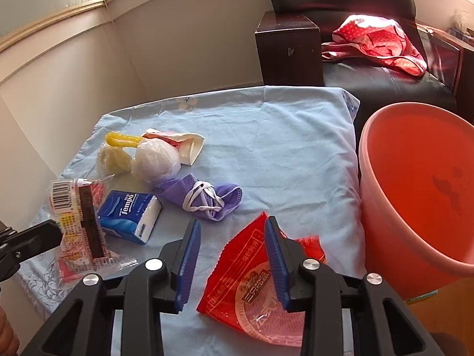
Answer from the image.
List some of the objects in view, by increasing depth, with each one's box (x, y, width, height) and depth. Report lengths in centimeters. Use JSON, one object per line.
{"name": "red plastic food bag", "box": [197, 212, 128, 135], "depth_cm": 13.8}
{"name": "blue tissue pack", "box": [98, 190, 64, 54], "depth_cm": 20.6}
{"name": "purple face mask", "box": [154, 174, 88, 47], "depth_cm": 20.9}
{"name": "yellow plastic strap", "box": [105, 131, 39, 17], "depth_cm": 24.6}
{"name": "red polka dot cloth", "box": [321, 15, 106, 61], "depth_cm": 60.3}

